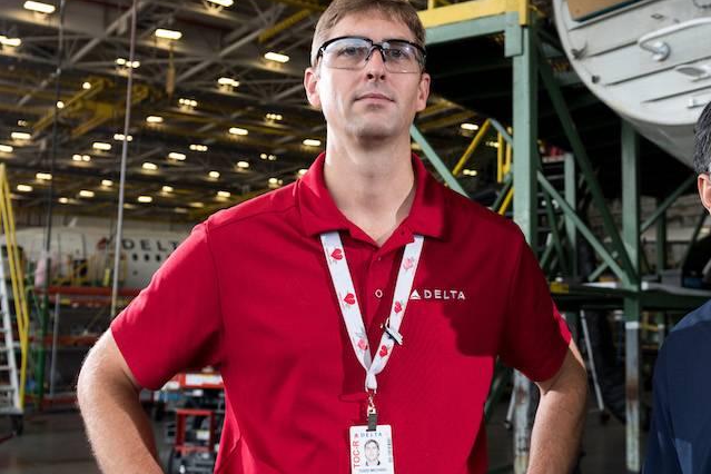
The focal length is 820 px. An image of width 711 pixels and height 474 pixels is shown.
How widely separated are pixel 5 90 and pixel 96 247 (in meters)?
5.45

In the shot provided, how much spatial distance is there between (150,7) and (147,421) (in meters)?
21.2

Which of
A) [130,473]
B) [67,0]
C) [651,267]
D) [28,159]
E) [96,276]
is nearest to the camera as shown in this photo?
[130,473]

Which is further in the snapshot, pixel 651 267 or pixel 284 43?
pixel 284 43

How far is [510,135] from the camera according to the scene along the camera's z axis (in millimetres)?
7993

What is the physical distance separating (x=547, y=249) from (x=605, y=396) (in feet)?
6.15

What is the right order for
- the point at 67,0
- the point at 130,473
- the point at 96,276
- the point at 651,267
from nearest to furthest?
the point at 130,473
the point at 651,267
the point at 67,0
the point at 96,276

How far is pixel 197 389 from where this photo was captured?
9.14 metres

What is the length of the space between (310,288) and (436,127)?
24.1 meters

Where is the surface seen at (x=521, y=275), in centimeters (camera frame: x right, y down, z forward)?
(41, 9, 197)

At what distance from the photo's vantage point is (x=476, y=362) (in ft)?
6.02

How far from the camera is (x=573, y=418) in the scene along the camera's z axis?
6.34 feet

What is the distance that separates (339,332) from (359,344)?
2.1 inches

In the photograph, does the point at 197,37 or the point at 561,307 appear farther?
the point at 197,37

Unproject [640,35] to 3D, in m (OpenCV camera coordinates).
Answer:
(1.63, -1.16, 4.54)

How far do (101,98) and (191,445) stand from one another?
18658 mm

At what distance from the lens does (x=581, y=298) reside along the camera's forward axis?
6001mm

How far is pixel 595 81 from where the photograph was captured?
4.88m

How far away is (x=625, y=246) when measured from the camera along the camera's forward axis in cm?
689

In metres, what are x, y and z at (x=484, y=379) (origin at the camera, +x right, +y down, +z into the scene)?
(0.29, 0.32, 1.83)

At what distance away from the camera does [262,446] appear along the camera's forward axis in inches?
69.8

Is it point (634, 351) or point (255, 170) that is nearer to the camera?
point (634, 351)

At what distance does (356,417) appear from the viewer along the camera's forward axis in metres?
1.74
